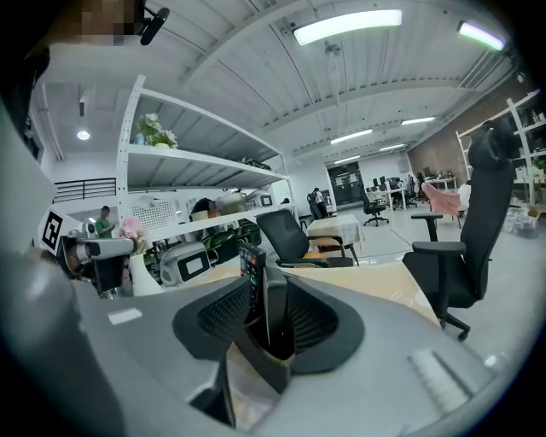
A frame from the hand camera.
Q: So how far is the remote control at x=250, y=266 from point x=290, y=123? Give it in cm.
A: 324.1 centimetres
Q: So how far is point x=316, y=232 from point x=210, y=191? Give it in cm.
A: 403.1 centimetres
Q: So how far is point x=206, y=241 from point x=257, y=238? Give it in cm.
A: 57.2 centimetres
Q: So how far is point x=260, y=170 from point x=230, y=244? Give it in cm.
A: 82.0 centimetres
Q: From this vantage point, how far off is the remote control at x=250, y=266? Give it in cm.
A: 16.1 centimetres
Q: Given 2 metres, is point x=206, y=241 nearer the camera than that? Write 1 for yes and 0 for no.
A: 1
